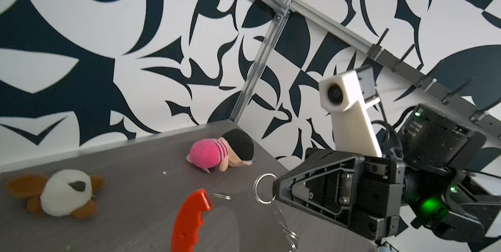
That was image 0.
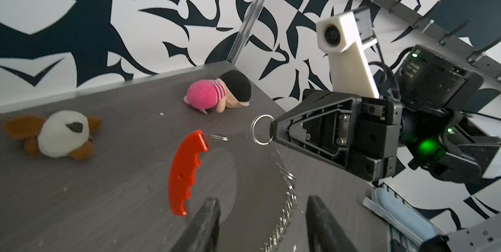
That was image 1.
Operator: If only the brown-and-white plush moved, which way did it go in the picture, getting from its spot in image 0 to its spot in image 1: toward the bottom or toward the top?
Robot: toward the top
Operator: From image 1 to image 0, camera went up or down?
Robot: up
